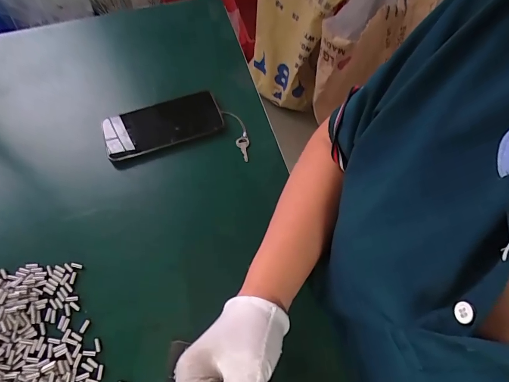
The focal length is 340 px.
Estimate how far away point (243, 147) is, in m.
0.46
